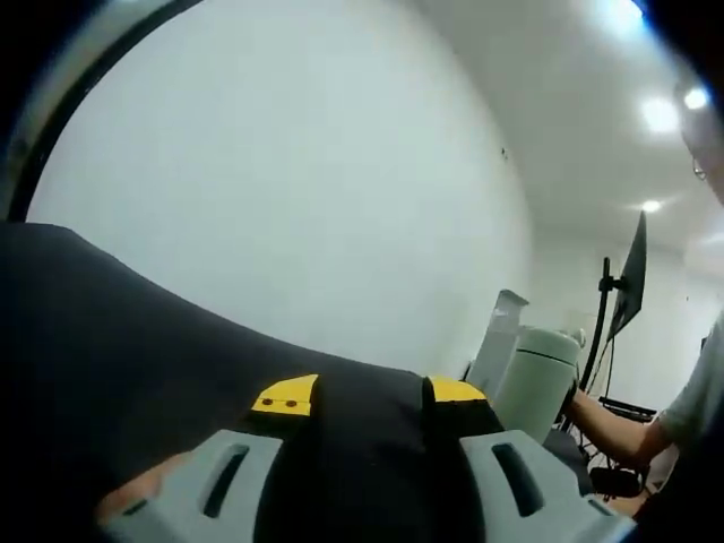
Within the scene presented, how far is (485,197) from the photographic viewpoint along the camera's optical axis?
46.04 inches

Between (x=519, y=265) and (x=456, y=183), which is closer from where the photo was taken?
(x=456, y=183)

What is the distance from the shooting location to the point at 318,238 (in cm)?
56.5

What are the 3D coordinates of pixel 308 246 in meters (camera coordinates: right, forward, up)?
(-0.138, 0.549, 0.059)

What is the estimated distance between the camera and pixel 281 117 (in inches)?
17.58

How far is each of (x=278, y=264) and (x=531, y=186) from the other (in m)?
2.21

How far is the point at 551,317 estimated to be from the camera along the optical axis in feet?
6.23

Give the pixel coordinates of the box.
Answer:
(498, 339)

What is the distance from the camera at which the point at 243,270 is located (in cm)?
45.7

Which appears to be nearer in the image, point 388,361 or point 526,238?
point 388,361

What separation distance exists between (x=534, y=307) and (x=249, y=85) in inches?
109.90

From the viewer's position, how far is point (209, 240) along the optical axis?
402mm

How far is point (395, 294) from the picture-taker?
0.77m

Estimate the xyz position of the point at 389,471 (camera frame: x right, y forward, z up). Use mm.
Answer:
(20, 156, -177)

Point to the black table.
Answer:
(113,339)

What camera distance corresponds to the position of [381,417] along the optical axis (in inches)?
11.49

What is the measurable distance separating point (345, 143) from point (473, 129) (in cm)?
91.0

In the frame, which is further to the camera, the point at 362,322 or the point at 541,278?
the point at 541,278

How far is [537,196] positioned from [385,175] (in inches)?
77.00
